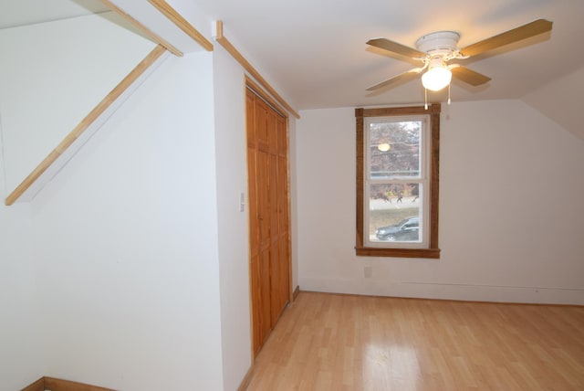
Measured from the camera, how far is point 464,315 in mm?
3262

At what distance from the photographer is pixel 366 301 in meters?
3.69

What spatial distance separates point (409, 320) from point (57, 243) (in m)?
3.22

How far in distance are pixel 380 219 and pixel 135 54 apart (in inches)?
124

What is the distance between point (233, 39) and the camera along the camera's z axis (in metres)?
1.93

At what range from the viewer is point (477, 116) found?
3557 millimetres

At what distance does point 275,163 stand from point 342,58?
3.90ft

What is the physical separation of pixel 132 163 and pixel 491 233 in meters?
3.83

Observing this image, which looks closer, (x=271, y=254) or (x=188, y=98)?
(x=188, y=98)

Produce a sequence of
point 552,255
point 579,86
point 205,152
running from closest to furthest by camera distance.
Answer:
point 205,152, point 579,86, point 552,255

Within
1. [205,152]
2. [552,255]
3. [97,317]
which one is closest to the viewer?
[205,152]

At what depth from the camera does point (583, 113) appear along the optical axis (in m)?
2.95

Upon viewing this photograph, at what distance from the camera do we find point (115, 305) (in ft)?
6.63

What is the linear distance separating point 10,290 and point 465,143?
4.46 meters

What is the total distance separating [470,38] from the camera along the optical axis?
1.94 meters

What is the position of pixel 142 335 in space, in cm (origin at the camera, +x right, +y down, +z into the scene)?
(-98, 92, 197)

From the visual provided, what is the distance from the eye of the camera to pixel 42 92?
194cm

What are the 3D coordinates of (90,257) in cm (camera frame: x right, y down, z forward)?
(-137, 42, 205)

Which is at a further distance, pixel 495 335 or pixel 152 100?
pixel 495 335

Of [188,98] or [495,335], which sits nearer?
[188,98]

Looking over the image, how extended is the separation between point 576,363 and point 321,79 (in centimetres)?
314

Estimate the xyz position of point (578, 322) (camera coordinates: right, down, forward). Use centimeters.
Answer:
(290, 129, 305)

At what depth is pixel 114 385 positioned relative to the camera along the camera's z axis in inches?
81.0
